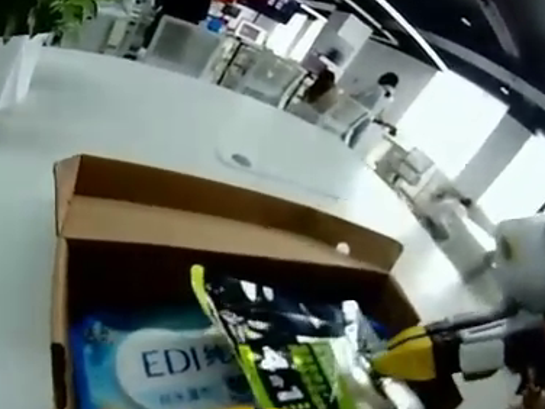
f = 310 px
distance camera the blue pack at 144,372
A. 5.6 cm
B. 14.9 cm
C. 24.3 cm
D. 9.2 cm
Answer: B
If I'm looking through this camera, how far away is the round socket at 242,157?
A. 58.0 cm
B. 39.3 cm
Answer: A
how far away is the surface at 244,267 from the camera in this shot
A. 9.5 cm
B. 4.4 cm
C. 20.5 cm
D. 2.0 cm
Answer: C
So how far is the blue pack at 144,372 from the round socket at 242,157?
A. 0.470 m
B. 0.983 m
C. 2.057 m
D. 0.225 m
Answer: A
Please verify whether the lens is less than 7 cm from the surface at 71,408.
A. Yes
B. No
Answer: B
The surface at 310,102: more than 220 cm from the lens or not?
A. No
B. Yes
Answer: B
